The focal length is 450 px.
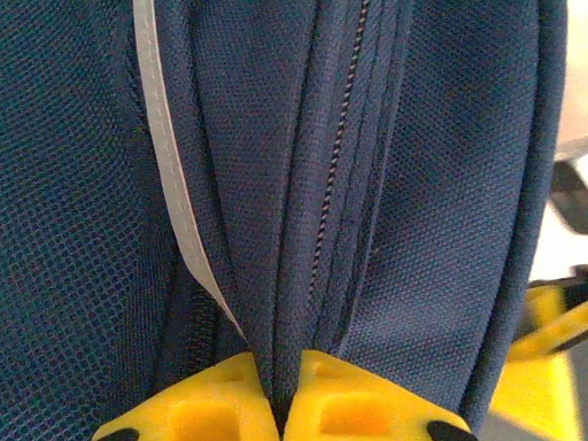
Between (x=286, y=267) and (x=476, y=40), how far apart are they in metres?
0.068

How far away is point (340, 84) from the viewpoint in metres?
0.079

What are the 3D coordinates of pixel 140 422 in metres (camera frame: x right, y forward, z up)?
(-0.022, 0.065, -0.029)

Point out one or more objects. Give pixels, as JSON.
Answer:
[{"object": "zipper", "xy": [350, 140]}]

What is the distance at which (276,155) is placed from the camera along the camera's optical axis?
77 millimetres

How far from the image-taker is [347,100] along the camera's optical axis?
0.080 meters

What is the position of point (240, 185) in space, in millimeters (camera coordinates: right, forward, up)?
(-10, 83, 6)

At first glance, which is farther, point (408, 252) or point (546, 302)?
point (546, 302)

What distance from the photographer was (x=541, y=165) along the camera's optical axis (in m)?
0.104

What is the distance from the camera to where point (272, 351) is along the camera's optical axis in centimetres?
8.0

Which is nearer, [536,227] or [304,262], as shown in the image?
[304,262]

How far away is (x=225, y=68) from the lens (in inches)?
3.41

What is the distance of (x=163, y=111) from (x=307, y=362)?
0.181 ft

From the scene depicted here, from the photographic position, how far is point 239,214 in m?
0.083

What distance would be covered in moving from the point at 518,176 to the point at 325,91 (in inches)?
2.09

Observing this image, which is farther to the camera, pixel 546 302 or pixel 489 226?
pixel 546 302

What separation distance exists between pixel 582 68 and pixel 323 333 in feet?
1.870

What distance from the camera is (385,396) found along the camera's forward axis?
0.238 ft
